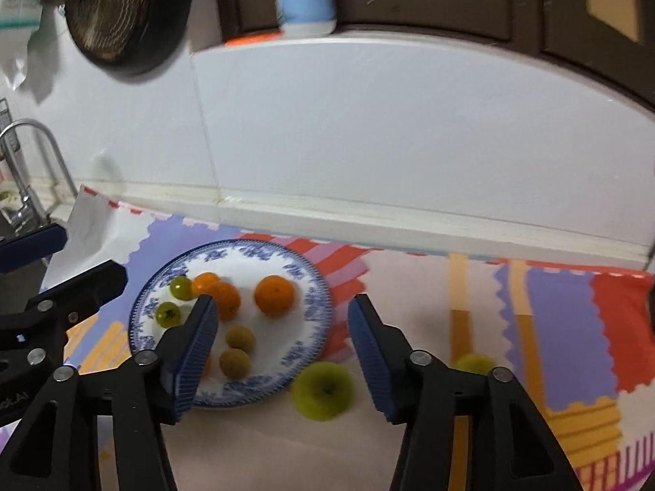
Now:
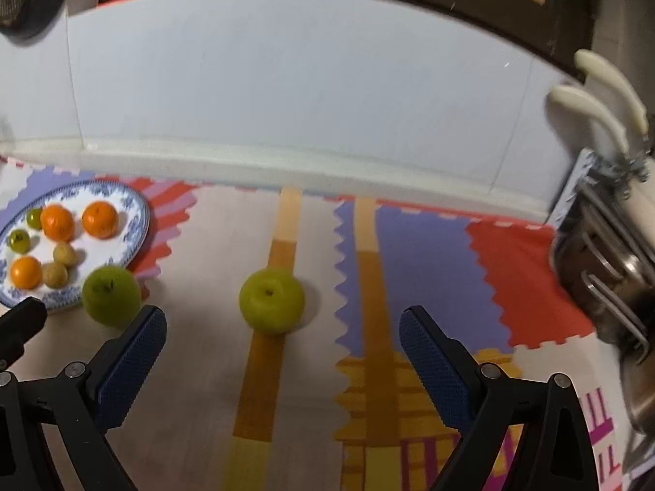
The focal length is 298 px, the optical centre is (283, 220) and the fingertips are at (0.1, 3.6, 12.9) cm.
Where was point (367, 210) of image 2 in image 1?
[519, 272]
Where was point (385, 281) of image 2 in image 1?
[539, 344]
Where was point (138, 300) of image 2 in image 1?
[355, 396]
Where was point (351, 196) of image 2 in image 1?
[504, 259]
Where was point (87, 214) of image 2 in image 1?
[263, 292]
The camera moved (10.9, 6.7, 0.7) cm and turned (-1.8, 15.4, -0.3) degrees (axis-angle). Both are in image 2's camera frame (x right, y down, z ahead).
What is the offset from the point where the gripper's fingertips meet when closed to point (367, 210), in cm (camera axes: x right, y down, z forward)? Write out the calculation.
Same point in image 1: (519, 272)
Lens distortion: too large to triangulate
Depth by eye ≈ 33.9 cm
Right of the camera ≈ 9.9 cm
Down from the camera ≈ -1.2 cm
From the fingertips = (right, down, depth) - fingertips = (9.9, -1.2, 33.9) - (0.1, 3.6, 12.9) = (9.8, -4.8, 21.0) cm
Between the fingers? no
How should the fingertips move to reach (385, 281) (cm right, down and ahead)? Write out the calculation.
Same point in image 1: (539, 344)
Lens distortion: too large to triangulate
Depth by eye ≈ 26.8 cm
Right of the camera ≈ 9.8 cm
Down from the camera ≈ 5.8 cm
From the fingertips = (right, down, depth) - fingertips = (9.8, 5.8, 26.8) - (0.1, 3.6, 12.9) = (9.7, 2.2, 13.9) cm
Between the fingers? no
